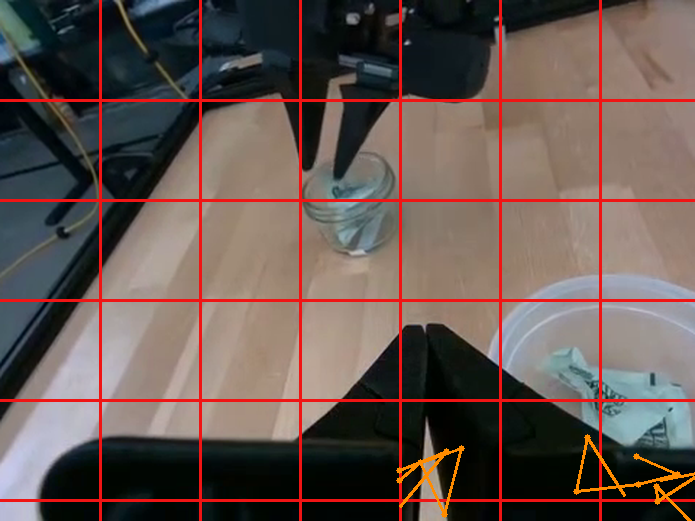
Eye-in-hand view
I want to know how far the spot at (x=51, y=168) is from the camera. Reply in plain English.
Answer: It's about 338.9 centimeters away.
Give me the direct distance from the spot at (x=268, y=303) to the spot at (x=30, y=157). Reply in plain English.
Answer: I get 419.8 centimeters.
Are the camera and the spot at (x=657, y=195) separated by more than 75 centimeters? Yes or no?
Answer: no
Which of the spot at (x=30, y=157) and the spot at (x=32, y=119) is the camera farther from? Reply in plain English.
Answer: The spot at (x=30, y=157).
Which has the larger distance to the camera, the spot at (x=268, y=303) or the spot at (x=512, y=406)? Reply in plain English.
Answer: It's the spot at (x=268, y=303).
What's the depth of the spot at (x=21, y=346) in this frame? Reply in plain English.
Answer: Somewhere near 39.4 centimeters.
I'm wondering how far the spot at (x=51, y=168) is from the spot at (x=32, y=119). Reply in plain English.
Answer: Roughly 73.4 centimeters in a straight line.
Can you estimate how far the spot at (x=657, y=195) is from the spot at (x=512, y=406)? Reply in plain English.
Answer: Just about 31.2 centimeters.
